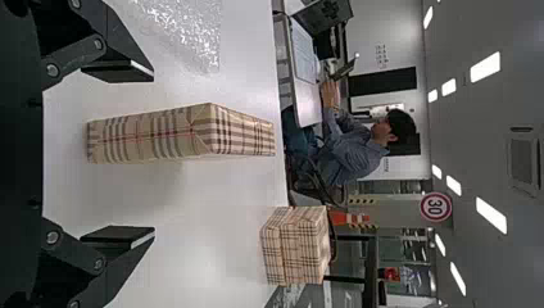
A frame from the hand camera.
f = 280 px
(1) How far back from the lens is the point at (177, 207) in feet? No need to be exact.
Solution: 1 ft.
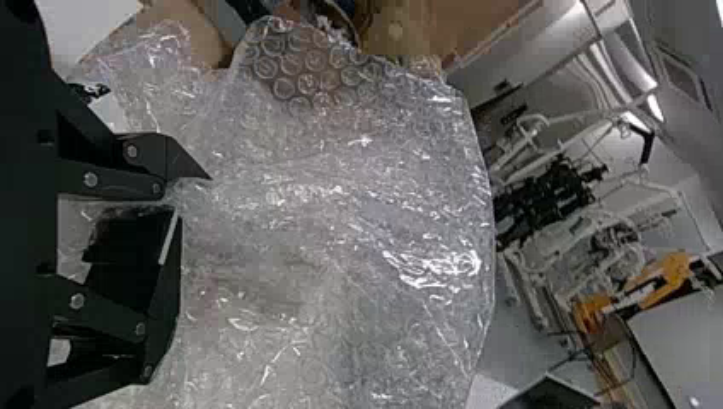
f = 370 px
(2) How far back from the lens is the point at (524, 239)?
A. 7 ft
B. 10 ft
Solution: B
